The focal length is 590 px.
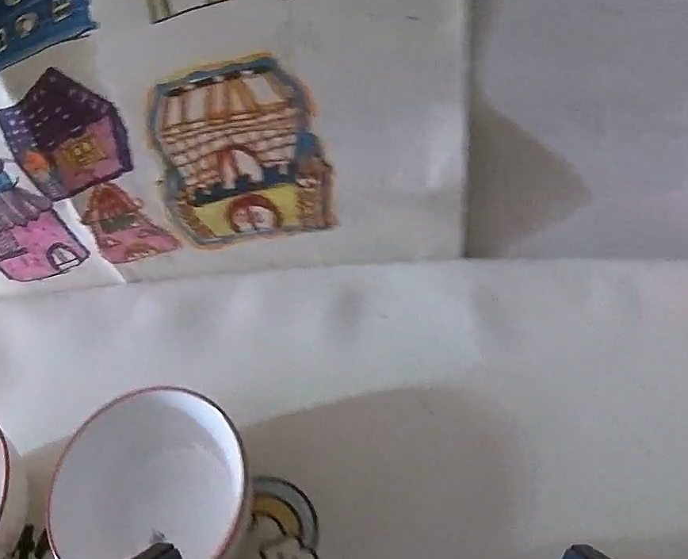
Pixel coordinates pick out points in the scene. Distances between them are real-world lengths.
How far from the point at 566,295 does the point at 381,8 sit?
155 millimetres

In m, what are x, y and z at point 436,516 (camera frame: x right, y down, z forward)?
(0.035, 0.090, 0.210)

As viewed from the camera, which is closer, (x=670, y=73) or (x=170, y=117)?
(x=670, y=73)

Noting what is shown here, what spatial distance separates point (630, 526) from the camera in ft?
0.627

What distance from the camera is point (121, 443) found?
0.230 metres

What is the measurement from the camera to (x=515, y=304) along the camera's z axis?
10.54 inches

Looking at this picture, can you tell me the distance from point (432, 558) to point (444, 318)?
112mm

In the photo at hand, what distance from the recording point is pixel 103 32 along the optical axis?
21.0 centimetres

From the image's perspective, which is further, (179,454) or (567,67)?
(179,454)

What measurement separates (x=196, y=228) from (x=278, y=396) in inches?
3.75

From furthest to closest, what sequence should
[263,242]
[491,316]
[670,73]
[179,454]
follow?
[263,242]
[491,316]
[179,454]
[670,73]

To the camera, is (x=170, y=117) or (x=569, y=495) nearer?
(x=569, y=495)

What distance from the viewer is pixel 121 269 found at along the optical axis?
1.044 ft

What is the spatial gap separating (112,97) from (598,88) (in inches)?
7.93

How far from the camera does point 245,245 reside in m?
0.296

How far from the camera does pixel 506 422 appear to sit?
230 mm

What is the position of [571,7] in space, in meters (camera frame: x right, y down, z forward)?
(0.081, -0.106, 0.192)

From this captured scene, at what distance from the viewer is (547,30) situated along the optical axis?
0.201 m

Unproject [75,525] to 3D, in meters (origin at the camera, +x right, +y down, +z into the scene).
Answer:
(-0.112, 0.095, 0.207)

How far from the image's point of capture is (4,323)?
32.7 cm

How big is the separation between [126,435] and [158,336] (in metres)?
0.073

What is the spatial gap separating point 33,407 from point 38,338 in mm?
47

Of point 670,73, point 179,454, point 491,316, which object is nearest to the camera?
point 670,73
